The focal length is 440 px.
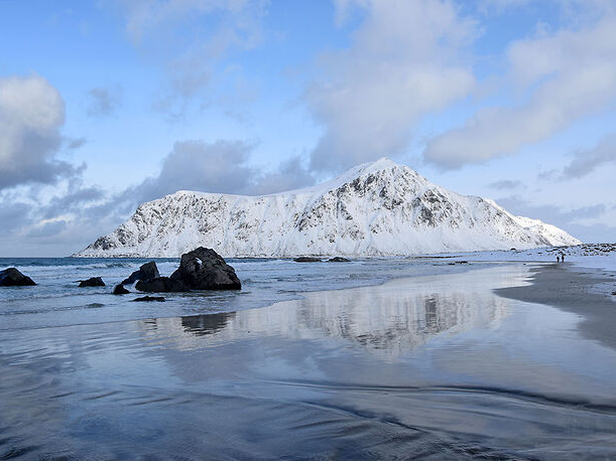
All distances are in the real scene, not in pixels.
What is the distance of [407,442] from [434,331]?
6.92 meters

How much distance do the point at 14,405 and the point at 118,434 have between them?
2.10m

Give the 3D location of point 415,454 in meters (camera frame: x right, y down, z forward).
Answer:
(0.92, 1.92, 3.77)

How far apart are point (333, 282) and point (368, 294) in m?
12.1

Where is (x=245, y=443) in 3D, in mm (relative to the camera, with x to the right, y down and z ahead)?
(-583, 1989, 4079)

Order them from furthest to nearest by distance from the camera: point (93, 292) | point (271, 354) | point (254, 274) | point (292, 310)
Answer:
1. point (254, 274)
2. point (93, 292)
3. point (292, 310)
4. point (271, 354)

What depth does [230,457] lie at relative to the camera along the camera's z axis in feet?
12.4

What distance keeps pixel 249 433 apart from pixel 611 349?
7229 mm

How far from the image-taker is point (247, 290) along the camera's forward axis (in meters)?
27.6

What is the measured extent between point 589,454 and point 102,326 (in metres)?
12.3

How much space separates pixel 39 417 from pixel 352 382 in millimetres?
3895

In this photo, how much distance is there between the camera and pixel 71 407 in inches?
208

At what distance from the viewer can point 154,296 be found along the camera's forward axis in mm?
23350

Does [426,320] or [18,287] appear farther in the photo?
[18,287]

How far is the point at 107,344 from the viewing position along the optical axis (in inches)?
381

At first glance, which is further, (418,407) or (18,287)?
(18,287)

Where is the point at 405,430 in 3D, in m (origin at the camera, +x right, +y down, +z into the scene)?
(0.96, 1.97, 4.34)

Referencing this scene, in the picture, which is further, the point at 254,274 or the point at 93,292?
the point at 254,274

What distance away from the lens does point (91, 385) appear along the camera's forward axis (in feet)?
20.7

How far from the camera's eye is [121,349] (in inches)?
357

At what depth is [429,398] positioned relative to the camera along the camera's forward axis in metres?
5.46

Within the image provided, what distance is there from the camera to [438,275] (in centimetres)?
4244

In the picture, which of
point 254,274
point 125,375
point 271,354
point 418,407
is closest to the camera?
point 418,407
